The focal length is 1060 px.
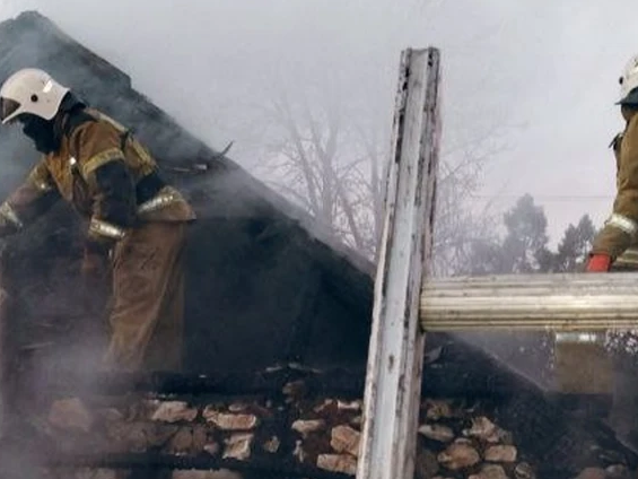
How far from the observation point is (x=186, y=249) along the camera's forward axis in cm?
664

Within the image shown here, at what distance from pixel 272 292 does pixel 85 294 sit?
3.77 feet

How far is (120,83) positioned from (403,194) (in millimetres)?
5987

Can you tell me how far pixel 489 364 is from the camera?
5.10 m

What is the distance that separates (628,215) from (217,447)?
210 cm

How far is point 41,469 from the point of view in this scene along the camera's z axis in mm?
4645

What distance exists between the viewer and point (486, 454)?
4.65 metres

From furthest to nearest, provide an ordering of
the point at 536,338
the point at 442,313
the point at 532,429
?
the point at 536,338 → the point at 532,429 → the point at 442,313

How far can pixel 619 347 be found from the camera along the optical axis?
406 inches

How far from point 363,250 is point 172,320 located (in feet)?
41.3

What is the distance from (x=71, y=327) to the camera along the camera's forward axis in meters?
6.02

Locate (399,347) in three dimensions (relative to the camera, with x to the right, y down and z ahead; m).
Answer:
(0.10, 0.13, 1.28)

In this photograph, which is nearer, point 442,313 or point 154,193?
point 442,313

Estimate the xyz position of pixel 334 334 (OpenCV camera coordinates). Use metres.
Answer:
(0.10, 0.59, 6.52)

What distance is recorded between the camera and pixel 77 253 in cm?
643

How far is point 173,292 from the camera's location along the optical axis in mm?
5922

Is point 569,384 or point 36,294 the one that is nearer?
point 569,384

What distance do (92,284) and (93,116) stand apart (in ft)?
3.31

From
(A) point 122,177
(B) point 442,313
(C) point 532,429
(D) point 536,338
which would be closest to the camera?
(B) point 442,313

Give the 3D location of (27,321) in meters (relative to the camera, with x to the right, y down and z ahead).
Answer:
(-1.49, 0.42, 5.39)

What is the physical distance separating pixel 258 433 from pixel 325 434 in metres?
0.31

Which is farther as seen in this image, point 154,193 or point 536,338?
point 536,338

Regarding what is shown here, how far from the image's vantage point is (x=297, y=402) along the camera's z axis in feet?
15.9
